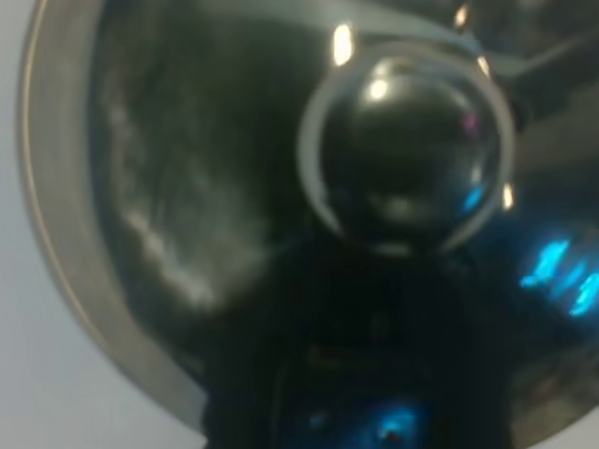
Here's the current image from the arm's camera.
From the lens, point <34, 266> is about 32.5 cm away.
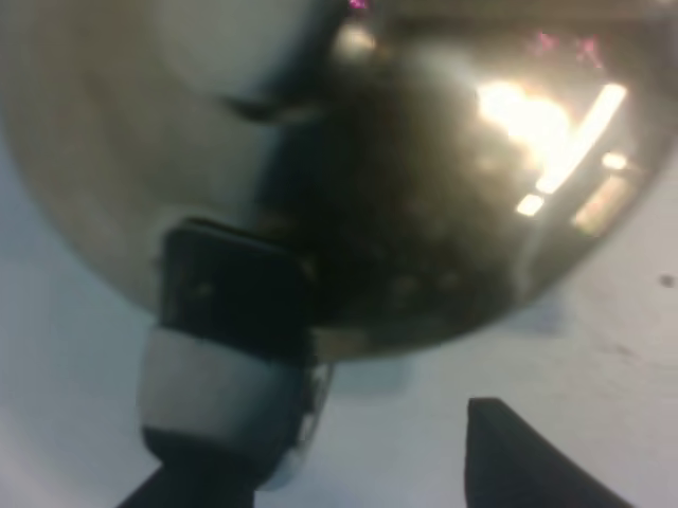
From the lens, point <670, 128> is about 16.9 cm away.
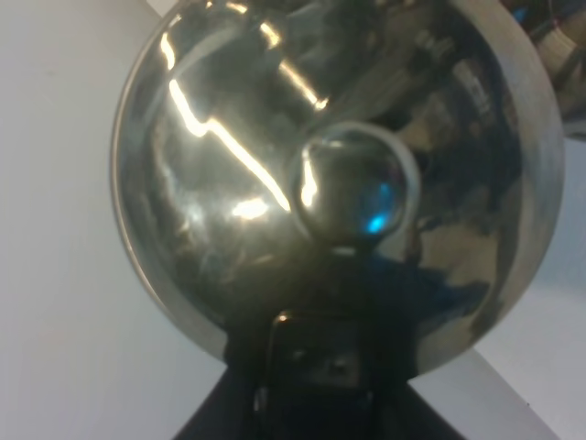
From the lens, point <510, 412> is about 36.8 cm away.
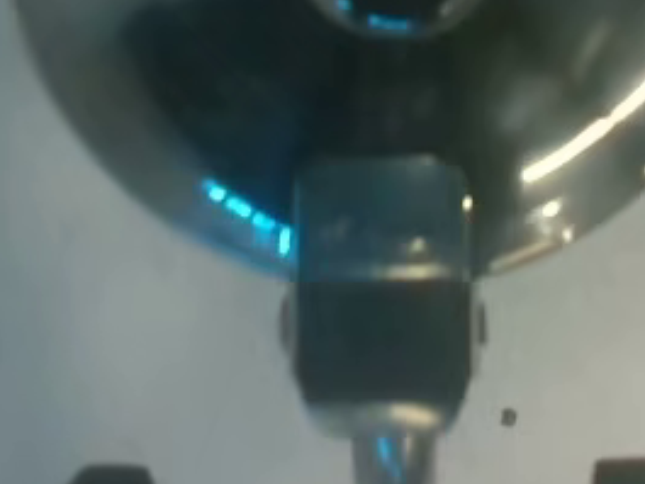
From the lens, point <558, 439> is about 28.8 cm away.
